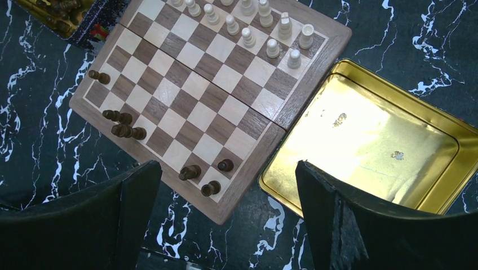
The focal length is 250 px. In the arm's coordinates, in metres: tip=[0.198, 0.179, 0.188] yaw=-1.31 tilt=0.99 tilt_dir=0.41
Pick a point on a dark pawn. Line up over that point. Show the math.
Dark pawn: pixel (211, 188)
Going straight down, the gripper lands at: (260, 164)
Gap right in the picture ≈ -0.053 m
Gap up in the picture ≈ -0.027 m
Picture right, in the arm's axes = (cos(yaw), sin(yaw)) = (cos(-1.31), sin(-1.31)) = (0.258, -0.966)
Picture up, in the arm's axes = (-sin(yaw), cos(yaw)) = (0.966, 0.258)
Move = gap right × picture right + gap up × picture up = -0.053 × (0.258, -0.966) + (-0.027) × (0.966, 0.258) = (-0.040, 0.044) m
New position = tip + move = (0.198, 0.179) + (-0.040, 0.044) = (0.158, 0.223) m
Distance to move = √((-0.040)² + 0.044²) = 0.059 m
Lined up already (within 0.02 m)? 0.059 ≥ 0.02, so no
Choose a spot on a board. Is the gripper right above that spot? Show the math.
Board: pixel (204, 129)
Going straight down, the gripper lands at: (260, 164)
Gap right in the picture ≈ -0.071 m
Gap up in the picture ≈ 0.045 m
Picture right, in the arm's axes = (cos(yaw), sin(yaw)) = (cos(-1.31), sin(-1.31)) = (0.258, -0.966)
Picture up, in the arm's axes = (-sin(yaw), cos(yaw)) = (0.966, 0.258)
Move = gap right × picture right + gap up × picture up = -0.071 × (0.258, -0.966) + 0.045 × (0.966, 0.258) = (0.025, 0.080) m
New position = tip + move = (0.198, 0.179) + (0.025, 0.080) = (0.223, 0.259) m
Distance to move = √(0.025² + 0.080²) = 0.084 m
Lined up (within 0.02 m)? 0.084 ≥ 0.02, so no
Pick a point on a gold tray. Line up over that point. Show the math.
Gold tray: pixel (385, 143)
Going straight down, the gripper lands at: (260, 164)
Gap right in the picture ≈ 0.148 m
Gap up in the picture ≈ 0.023 m
Picture right, in the arm's axes = (cos(yaw), sin(yaw)) = (cos(-1.31), sin(-1.31)) = (0.258, -0.966)
Picture up, in the arm's axes = (-sin(yaw), cos(yaw)) = (0.966, 0.258)
Move = gap right × picture right + gap up × picture up = 0.148 × (0.258, -0.966) + 0.023 × (0.966, 0.258) = (0.060, -0.137) m
New position = tip + move = (0.198, 0.179) + (0.060, -0.137) = (0.258, 0.042) m
Distance to move = √(0.060² + (-0.137)²) = 0.150 m
Lined up already (within 0.02 m)? 0.150 ≥ 0.02, so no
